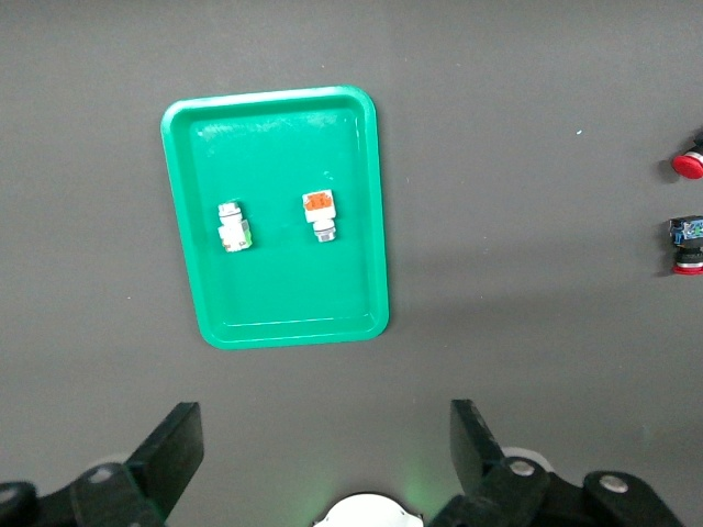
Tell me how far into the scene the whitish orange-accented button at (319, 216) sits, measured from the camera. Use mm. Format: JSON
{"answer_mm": 542}

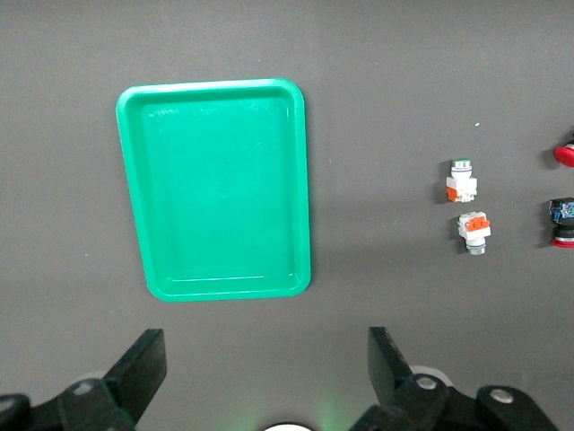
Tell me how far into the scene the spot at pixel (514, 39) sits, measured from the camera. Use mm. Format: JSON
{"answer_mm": 488}

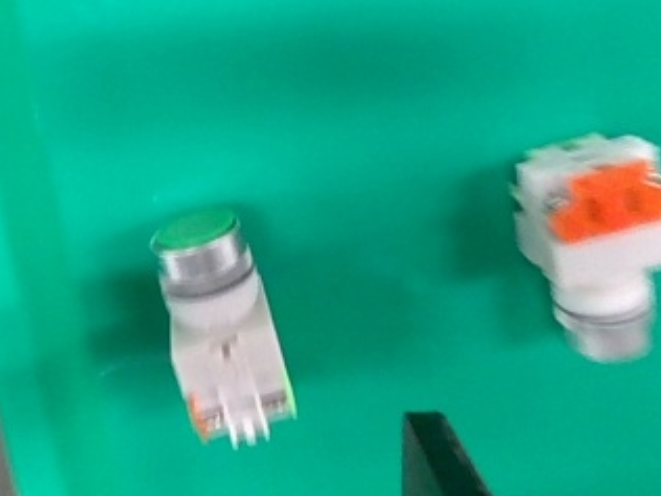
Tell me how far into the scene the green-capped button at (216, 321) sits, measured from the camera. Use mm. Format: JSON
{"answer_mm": 228}

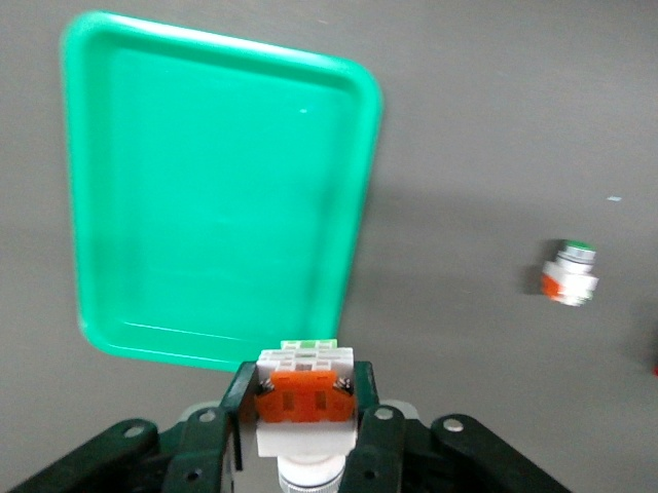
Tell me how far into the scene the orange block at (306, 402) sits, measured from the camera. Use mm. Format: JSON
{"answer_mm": 141}

